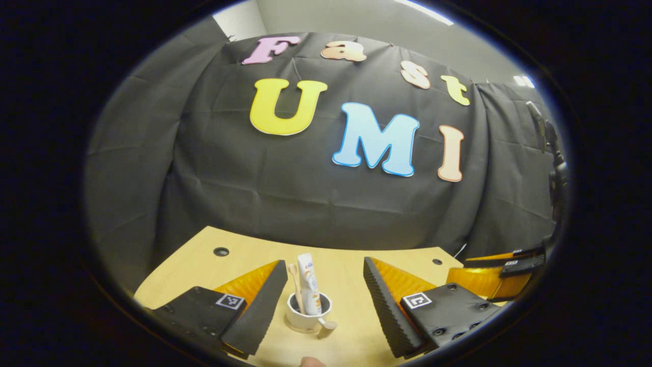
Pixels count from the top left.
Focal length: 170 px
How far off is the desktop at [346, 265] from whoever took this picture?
About 22.2 inches
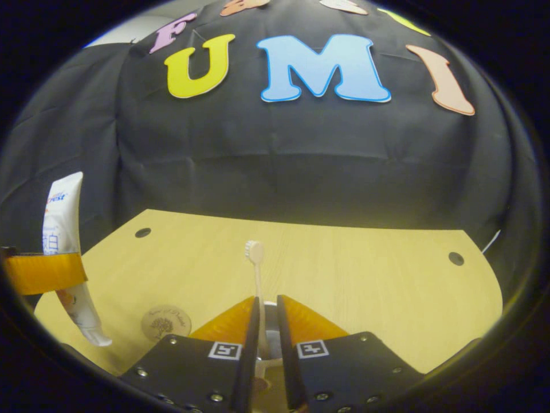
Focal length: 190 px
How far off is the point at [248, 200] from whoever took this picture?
About 23.4 inches
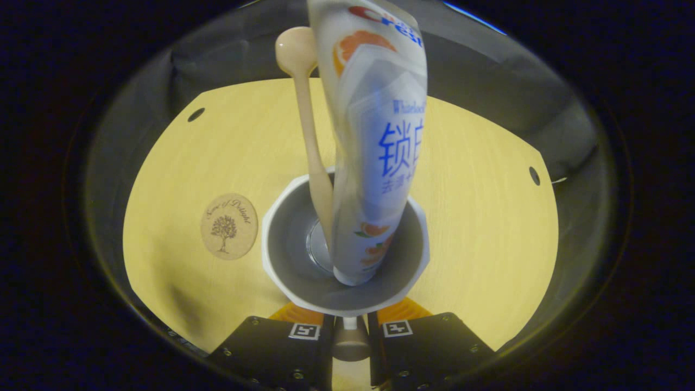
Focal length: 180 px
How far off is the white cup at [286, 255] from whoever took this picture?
About 3.6 inches
